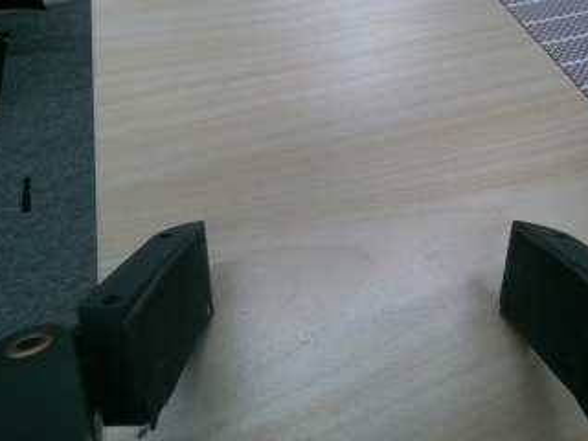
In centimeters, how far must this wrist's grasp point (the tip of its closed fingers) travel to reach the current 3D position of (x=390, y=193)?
2.1

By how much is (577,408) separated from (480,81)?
108 millimetres

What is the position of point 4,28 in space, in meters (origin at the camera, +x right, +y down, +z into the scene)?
(-0.889, -0.592, 1.278)

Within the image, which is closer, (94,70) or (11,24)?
(94,70)

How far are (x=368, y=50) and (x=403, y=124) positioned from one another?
1.52 inches

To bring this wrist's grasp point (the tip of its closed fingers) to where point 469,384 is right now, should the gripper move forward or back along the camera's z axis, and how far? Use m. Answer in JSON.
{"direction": "back", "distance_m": 0.021}

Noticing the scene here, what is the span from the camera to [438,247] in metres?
0.109

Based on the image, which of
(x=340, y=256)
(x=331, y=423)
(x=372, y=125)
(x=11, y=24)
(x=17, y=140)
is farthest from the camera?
(x=11, y=24)

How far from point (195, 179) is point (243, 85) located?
42 mm

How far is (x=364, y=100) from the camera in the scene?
13.8cm

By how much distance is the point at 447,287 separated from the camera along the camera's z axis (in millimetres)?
103

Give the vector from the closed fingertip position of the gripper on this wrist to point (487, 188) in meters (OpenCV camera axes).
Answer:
(0.043, -0.017, 0.005)

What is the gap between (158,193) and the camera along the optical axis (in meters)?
0.123

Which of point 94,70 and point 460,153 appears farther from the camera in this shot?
point 94,70

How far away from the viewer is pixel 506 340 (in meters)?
0.096

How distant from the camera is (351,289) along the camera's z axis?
105mm

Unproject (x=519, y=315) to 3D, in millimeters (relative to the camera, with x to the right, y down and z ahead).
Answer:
(51, 21, 86)

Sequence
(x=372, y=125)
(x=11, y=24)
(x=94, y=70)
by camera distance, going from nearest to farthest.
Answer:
(x=372, y=125) < (x=94, y=70) < (x=11, y=24)

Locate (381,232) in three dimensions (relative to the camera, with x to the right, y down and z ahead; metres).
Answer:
(0.025, 0.003, 0.113)

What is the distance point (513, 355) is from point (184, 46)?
15.2 centimetres

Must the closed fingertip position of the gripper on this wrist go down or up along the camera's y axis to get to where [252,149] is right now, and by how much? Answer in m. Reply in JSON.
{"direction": "up", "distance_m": 0.030}

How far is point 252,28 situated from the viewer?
160 mm

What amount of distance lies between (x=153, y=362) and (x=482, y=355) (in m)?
0.075

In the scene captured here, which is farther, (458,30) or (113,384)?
(458,30)

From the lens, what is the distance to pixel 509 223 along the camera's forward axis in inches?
4.41

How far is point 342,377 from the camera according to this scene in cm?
9.4

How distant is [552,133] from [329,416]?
11.4 cm
